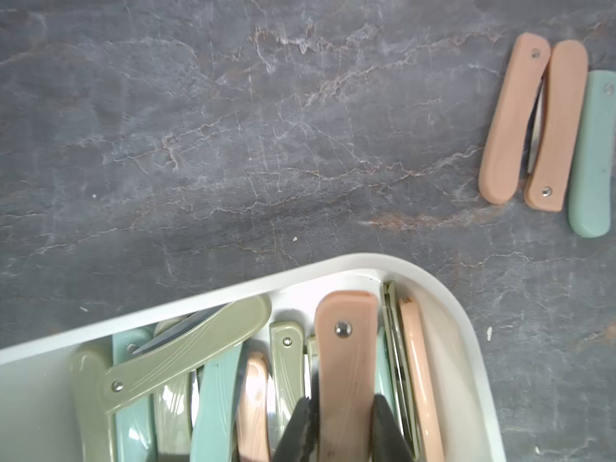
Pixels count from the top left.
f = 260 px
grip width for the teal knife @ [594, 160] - 23 mm
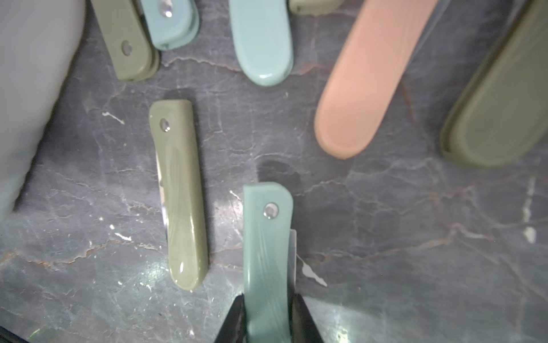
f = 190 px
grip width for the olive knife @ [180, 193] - 24 mm
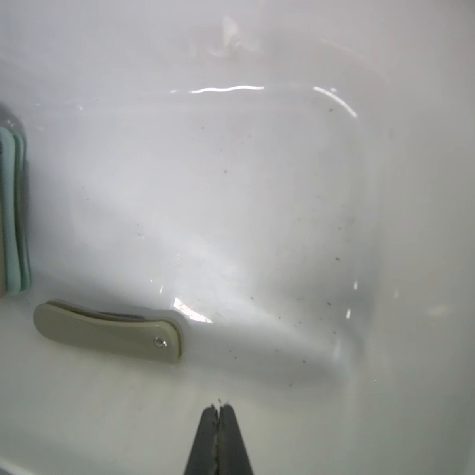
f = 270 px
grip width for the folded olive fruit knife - 24 mm
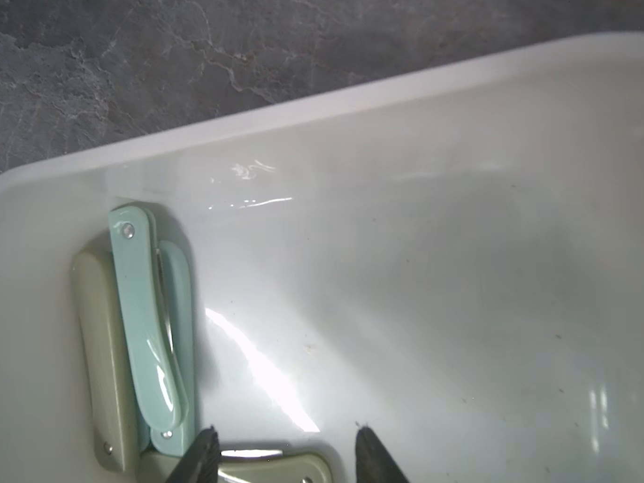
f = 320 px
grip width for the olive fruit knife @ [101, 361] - 21 mm
